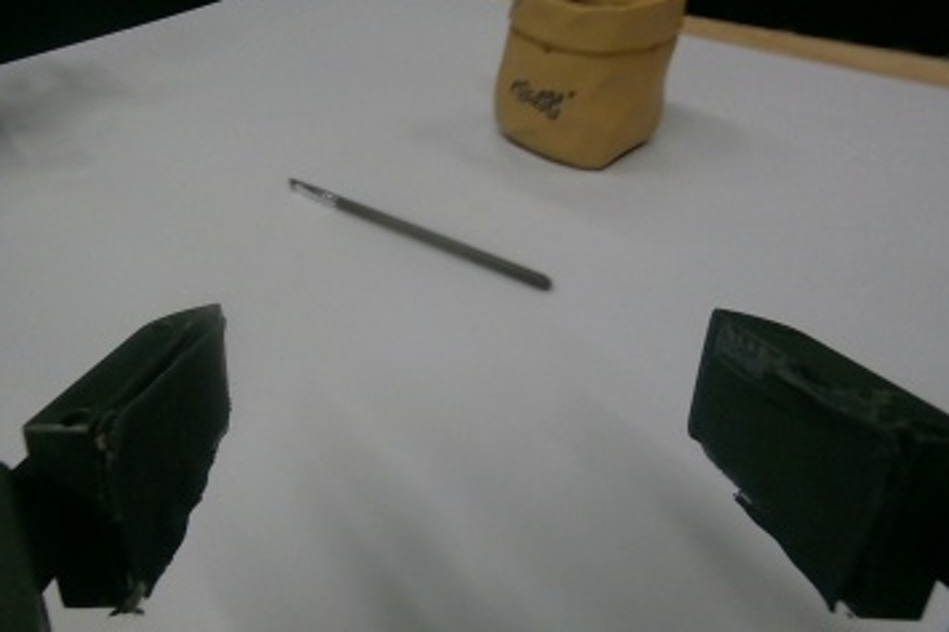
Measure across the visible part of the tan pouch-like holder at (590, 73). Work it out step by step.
Real size ≈ 7.6 cm
Edge pixels: (504, 55), (661, 86)
Apparent size = √((661 - 504)² + (86 - 55)²) = 160 px
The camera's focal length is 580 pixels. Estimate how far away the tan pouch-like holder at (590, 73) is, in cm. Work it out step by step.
Depth = focal length · real size / apparent size = 580 · 7.6 / 160 = 27.6 cm
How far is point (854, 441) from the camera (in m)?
0.07
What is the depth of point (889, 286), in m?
0.21
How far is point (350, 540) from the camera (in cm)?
16.5
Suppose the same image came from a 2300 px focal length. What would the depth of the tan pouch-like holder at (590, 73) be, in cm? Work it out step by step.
Depth = focal length · real size / apparent size = 2300 · 7.6 / 160 = 109.2 cm
